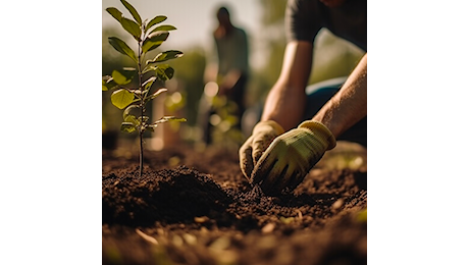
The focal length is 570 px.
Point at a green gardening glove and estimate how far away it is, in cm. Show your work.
Pixel: (292, 157)
Endpoints: (260, 186), (326, 127)
Size in the image = √((326 - 260)² + (186 - 127)²) = 89 px
Physical size ≈ 18.0 cm
Distance from the camera = focal length · physical size / size in the image = 570 · 18.0 / 89 = 115.3 cm
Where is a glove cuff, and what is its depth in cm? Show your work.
Pixel: (320, 130)
Endpoints: (303, 121), (335, 143)
Size in the image = √((335 - 303)² + (143 - 121)²) = 39 px
Physical size ≈ 8.4 cm
Distance from the camera = focal length · physical size / size in the image = 570 · 8.4 / 39 = 122.8 cm
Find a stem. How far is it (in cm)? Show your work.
Pixel: (142, 111)
Endpoints: (140, 41), (141, 175)
Size in the image = √((141 - 140)² + (175 - 41)²) = 134 px
Physical size ≈ 26.7 cm
Distance from the camera = focal length · physical size / size in the image = 570 · 26.7 / 134 = 113.6 cm
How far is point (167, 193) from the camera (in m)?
1.067
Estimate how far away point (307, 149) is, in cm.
115.3
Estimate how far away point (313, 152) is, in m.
1.161
